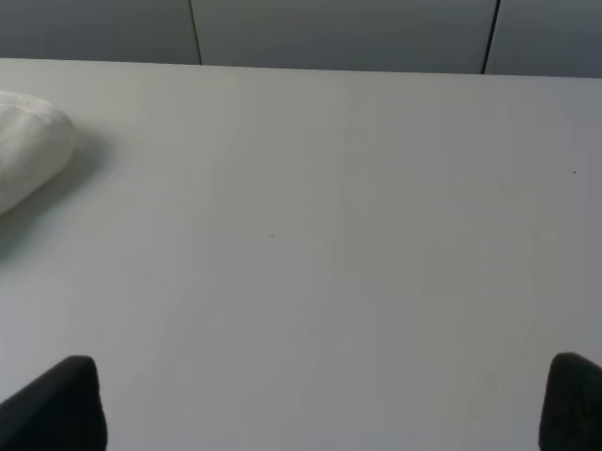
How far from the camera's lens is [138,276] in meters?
0.47

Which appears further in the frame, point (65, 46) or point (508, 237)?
point (65, 46)

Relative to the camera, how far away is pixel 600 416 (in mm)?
98

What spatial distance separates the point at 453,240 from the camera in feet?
1.60

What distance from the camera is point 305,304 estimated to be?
17.62 inches

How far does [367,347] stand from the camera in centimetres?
42.1

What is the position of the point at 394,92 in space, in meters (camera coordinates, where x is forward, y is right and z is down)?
(0.633, 0.106, -0.153)

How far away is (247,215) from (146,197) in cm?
9.9

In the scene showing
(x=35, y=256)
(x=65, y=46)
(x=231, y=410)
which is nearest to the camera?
(x=231, y=410)

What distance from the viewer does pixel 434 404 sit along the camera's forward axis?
390mm

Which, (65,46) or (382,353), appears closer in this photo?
(382,353)

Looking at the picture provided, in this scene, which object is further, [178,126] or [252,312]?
[178,126]

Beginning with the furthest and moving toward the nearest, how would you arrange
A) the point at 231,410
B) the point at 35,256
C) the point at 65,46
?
1. the point at 65,46
2. the point at 35,256
3. the point at 231,410

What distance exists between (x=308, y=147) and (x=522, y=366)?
287 mm

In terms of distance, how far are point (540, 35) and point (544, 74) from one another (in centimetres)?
5.9

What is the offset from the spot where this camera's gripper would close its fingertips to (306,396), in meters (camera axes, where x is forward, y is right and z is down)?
(0.277, 0.000, 0.086)

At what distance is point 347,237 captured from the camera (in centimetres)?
49.3

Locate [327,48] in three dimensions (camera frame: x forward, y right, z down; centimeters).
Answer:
(78.6, 4.0, -25.0)

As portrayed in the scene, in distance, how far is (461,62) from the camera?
2.537ft

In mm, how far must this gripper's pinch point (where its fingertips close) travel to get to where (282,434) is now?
281

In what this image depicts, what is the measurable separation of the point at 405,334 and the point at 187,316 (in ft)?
0.55

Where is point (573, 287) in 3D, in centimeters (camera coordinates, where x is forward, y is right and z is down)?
(45.1, 21.6, 4.5)

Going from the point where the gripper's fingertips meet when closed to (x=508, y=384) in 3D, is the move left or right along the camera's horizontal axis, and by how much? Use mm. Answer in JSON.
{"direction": "right", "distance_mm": 141}

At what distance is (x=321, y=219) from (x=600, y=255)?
0.23 m

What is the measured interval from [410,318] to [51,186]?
1.168 feet

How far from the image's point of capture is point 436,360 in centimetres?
41.2

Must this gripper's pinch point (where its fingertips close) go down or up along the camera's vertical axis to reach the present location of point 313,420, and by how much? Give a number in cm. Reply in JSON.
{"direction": "down", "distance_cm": 9.9}
